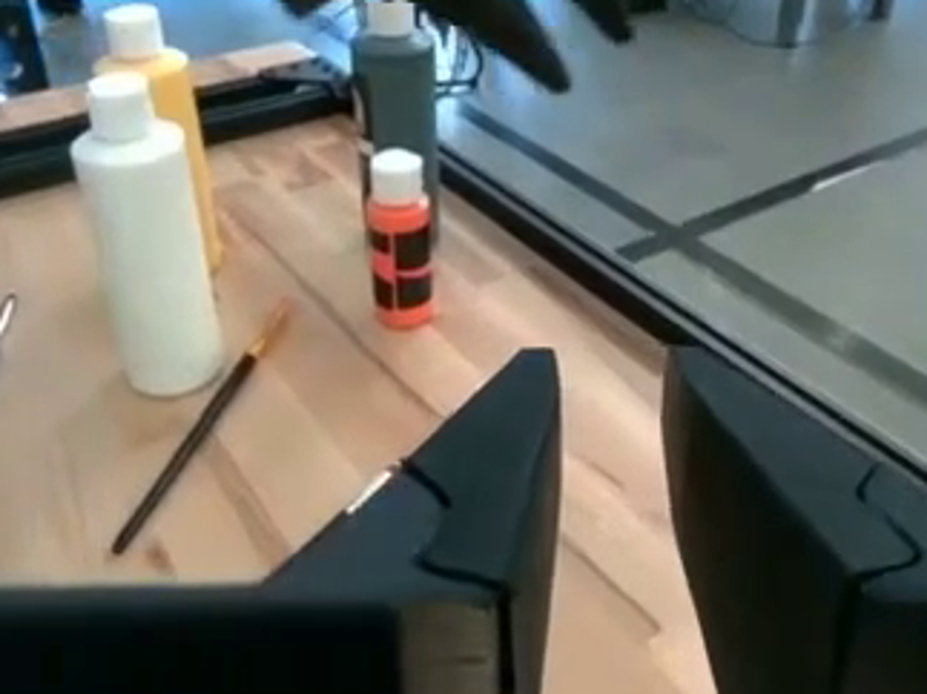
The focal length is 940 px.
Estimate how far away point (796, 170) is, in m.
2.580
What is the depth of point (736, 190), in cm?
247.5
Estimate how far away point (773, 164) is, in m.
2.613
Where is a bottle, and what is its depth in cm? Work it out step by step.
Position in the image: (133, 176)
Endpoints: (98, 245), (195, 222)
Span in the image = √((195 − 98)² + (245 − 222)²) = 100 px
Physical span ≈ 4.4 cm
Depth = focal length × physical span ÷ span in the image = 940 × 4.4 ÷ 100 = 41.4 cm
